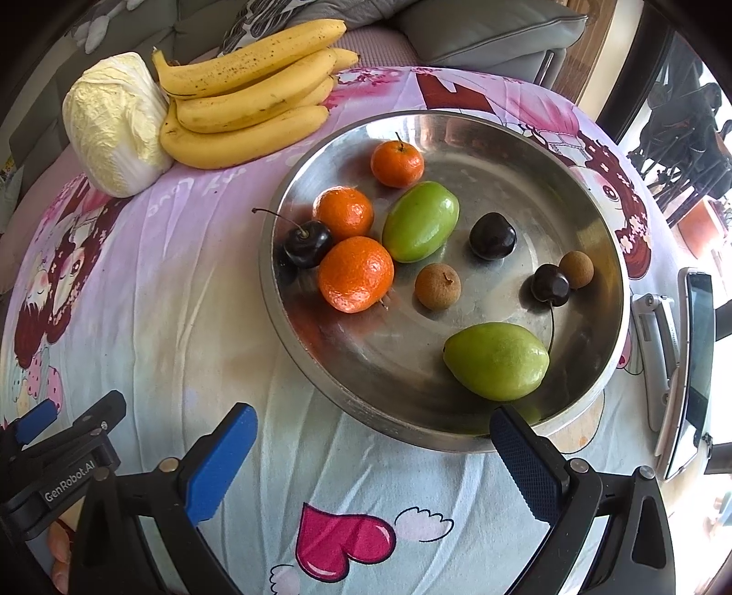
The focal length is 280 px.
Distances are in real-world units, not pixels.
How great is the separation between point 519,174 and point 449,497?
23.6 cm

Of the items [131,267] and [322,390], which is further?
[131,267]

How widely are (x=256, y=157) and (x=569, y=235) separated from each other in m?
0.274

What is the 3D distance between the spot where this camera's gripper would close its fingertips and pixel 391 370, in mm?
25

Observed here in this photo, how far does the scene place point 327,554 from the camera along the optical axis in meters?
0.113

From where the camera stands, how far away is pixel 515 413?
9.4 centimetres

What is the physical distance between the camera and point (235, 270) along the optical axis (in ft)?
0.563

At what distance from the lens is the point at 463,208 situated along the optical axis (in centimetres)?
18.4

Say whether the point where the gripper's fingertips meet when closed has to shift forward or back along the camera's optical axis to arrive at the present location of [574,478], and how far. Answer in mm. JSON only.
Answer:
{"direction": "back", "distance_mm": 74}

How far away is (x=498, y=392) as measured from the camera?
4.70 inches

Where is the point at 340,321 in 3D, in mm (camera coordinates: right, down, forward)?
(-17, -1, 159)

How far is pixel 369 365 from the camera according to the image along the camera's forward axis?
0.490ft

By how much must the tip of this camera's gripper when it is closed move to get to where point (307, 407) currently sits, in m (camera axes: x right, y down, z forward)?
(-0.035, 0.009, 0.014)

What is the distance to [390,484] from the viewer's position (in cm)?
12.8

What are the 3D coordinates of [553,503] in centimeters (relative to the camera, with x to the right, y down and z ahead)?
(5.1, 5.1, 5.4)

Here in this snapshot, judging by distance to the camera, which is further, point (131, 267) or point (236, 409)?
point (131, 267)

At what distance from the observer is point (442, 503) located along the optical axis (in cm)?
12.3

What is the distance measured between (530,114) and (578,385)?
315 mm

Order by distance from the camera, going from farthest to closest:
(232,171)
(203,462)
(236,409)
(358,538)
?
(232,171) → (358,538) → (236,409) → (203,462)

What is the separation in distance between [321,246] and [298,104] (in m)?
0.181

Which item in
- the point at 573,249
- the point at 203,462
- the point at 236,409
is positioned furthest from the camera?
the point at 573,249

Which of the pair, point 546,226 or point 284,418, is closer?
point 284,418

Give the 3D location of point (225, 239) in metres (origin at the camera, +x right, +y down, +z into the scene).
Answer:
(-0.107, -0.061, 0.180)

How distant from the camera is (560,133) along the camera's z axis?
0.703ft

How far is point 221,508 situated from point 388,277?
16.6 centimetres

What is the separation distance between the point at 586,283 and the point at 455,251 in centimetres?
9.5

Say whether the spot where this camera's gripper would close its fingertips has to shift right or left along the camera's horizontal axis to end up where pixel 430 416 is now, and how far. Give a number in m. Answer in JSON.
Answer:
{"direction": "right", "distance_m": 0.027}
